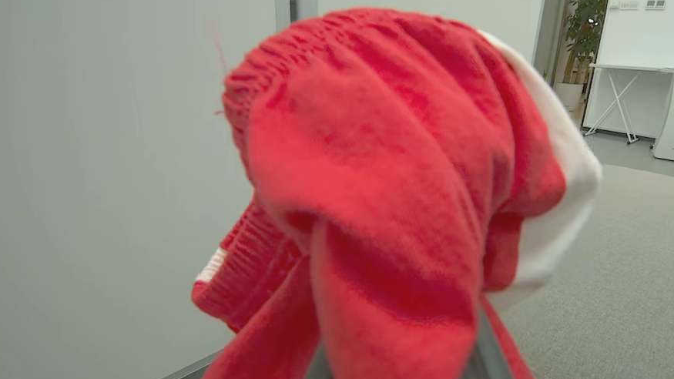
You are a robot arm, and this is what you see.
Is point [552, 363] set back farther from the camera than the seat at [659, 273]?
No.
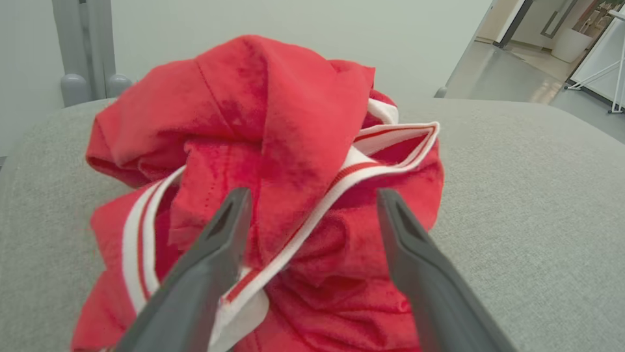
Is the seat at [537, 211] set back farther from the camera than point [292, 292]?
Yes.
